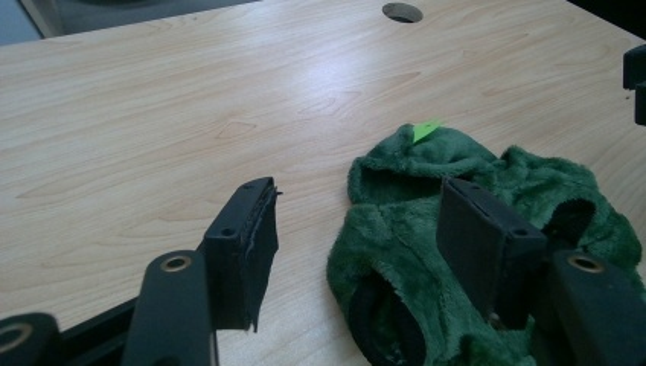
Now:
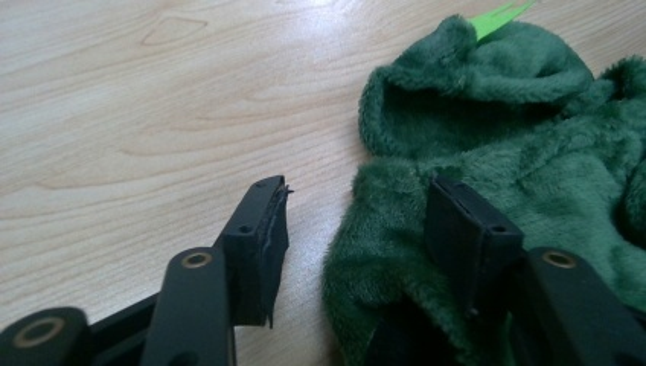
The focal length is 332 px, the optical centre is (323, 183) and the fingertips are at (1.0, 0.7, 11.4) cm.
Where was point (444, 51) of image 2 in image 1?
[395, 148]
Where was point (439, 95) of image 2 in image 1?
[392, 173]
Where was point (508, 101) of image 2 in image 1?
[430, 177]
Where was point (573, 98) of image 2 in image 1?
[475, 173]
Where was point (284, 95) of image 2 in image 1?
[303, 169]
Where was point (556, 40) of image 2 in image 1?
[465, 139]
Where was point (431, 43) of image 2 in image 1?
[390, 142]
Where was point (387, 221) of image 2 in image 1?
[362, 234]
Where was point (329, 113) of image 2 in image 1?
[331, 180]
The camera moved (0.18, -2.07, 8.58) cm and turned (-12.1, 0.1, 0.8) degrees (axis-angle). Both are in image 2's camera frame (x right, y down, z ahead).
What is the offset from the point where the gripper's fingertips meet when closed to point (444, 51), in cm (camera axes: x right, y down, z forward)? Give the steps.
Same point in image 1: (395, 148)
Lens distortion: small
Without the rotation = (395, 148) rotated by (12.1, -0.1, -0.8) degrees = (397, 73)
Shift in x = 397 − 444 = -47 px
Pixels from centre = 397 − 323 = 74 px
Depth = (focal length × move right − pixels from centre × move ahead) ÷ shift = (332 × 0.18 − 74 × 8.58) ÷ (-47) = (59.76 − 634.92) ÷ (-47) = -575.16 ÷ (-47) = 12.2 cm
Right of the camera = (x − centre x) × depth ÷ focal length = (444 − 323) × 12.2 ÷ 332 = 4.4 cm
Down from the camera = (y − centre y) × depth ÷ focal length = (51 − 183) × 12.2 ÷ 332 = -4.9 cm
Offset = (right, down, depth) − fingertips = (4.4, -4.9, 12.2) − (1.0, 0.7, 11.4) = (3.4, -5.6, 0.8) cm
If I closed now, would that point be between the fingertips? no
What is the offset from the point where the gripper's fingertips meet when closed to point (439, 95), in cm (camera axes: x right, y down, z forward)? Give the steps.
Same point in image 1: (392, 173)
Lens distortion: small
Without the rotation = (392, 173) rotated by (12.1, -0.1, -0.8) degrees = (393, 100)
Shift in x = 393 − 439 = -46 px
Pixels from centre = 393 − 323 = 70 px
Depth = (focal length × move right − pixels from centre × move ahead) ÷ shift = (332 × 0.18 − 70 × 8.58) ÷ (-46) = (59.76 − 600.6) ÷ (-46) = -540.84 ÷ (-46) = 11.8 cm
Right of the camera = (x − centre x) × depth ÷ focal length = (439 − 323) × 11.8 ÷ 332 = 4.1 cm
Down from the camera = (y − centre y) × depth ÷ focal length = (95 − 183) × 11.8 ÷ 332 = -3.1 cm
Offset = (right, down, depth) − fingertips = (4.1, -3.1, 11.8) − (1.0, 0.7, 11.4) = (3.1, -3.8, 0.4) cm
If I closed now, would that point be between the fingertips? no
